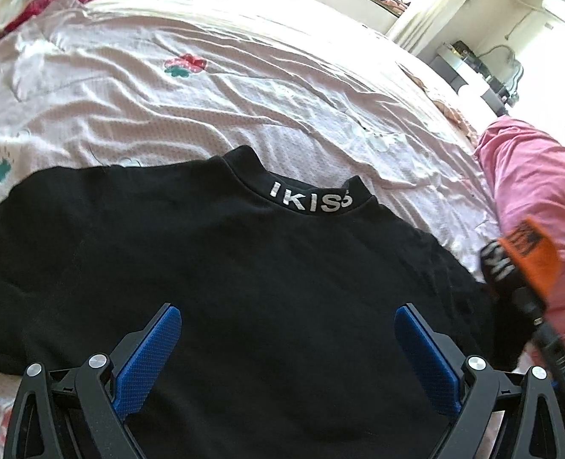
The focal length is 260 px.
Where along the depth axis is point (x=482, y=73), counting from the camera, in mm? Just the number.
1800
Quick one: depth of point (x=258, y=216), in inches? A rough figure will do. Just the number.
9
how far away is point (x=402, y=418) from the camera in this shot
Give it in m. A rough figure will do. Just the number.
0.17
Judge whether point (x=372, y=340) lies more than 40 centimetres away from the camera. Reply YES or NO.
NO
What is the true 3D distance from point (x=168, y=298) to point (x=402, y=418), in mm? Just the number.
221
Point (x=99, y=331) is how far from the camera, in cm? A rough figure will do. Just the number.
13
